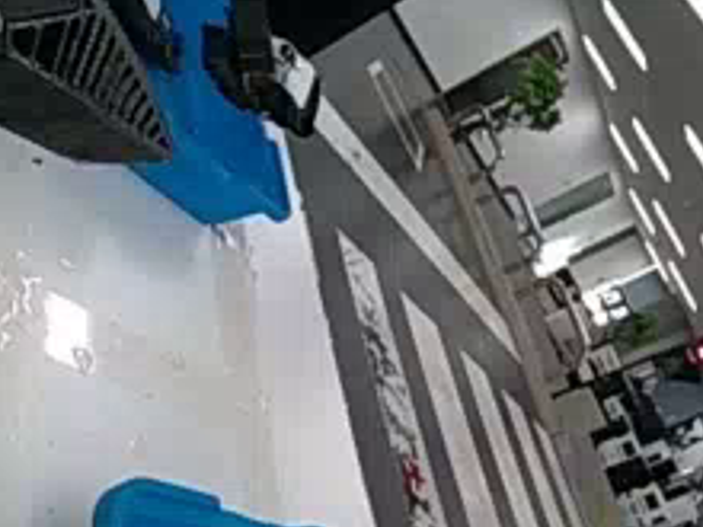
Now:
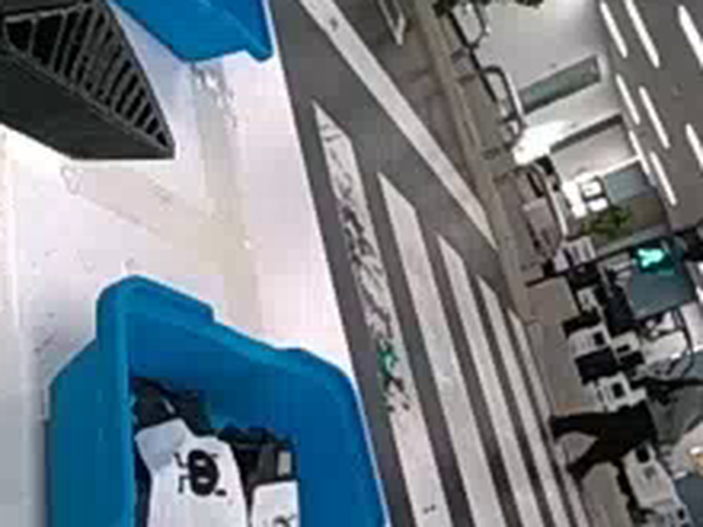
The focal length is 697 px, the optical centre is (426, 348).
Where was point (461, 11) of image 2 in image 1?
[477, 137]
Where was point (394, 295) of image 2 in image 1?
[419, 414]
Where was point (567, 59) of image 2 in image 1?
[579, 176]
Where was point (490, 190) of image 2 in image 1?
[511, 303]
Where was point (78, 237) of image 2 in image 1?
[85, 420]
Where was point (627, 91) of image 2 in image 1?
[641, 203]
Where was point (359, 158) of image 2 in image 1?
[381, 280]
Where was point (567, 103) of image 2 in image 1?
[581, 218]
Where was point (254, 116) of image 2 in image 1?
[272, 265]
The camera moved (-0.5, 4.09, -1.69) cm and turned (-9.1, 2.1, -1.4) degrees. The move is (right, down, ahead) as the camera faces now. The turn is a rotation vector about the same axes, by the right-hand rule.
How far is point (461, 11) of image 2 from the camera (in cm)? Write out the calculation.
In image 1: (477, 137)
Lens distortion: small
Without the rotation = (477, 137) rotated by (9.1, -2.1, 1.4) degrees = (461, 11)
Disparity in x = 461 - 461 = 0 px, too small to triangulate
Depth ≈ 765.5 cm
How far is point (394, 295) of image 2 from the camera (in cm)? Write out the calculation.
In image 1: (419, 414)
Lens distortion: small
Without the rotation = (419, 414) rotated by (9.1, -2.1, 1.4) degrees = (393, 303)
Disparity in y = 303 - 295 = 8 px, too small to triangulate
Depth ≈ 351.0 cm
